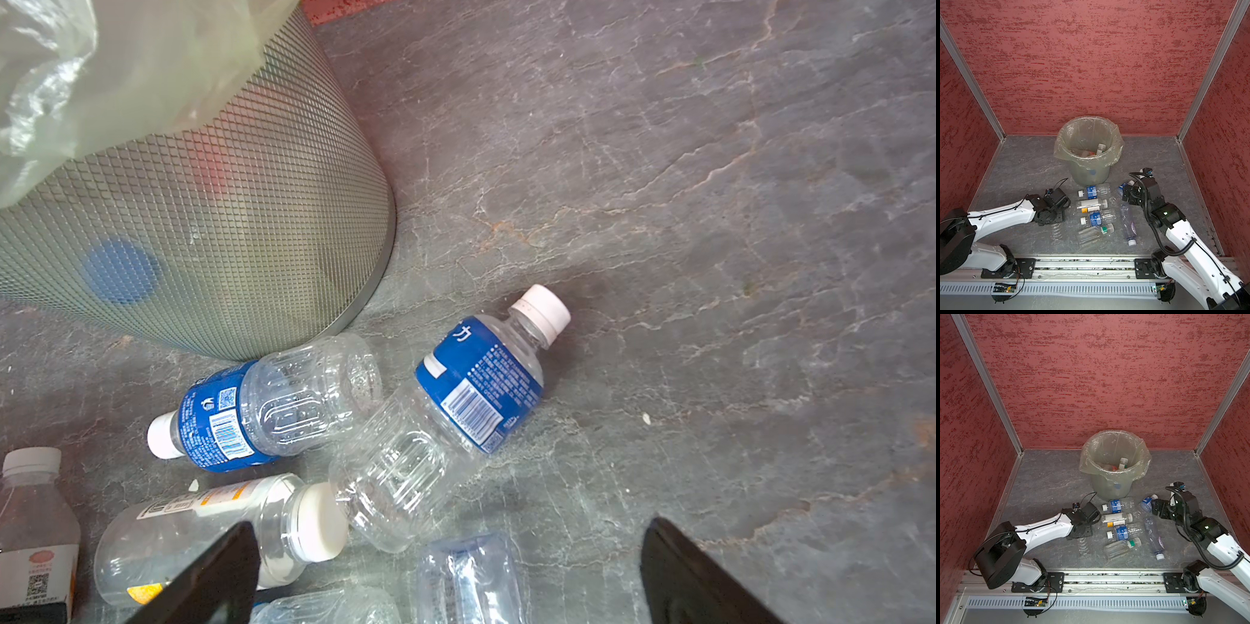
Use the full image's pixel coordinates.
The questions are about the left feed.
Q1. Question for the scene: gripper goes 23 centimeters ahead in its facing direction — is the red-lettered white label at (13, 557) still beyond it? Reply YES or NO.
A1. NO

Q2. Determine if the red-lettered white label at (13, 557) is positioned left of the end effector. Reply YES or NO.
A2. YES

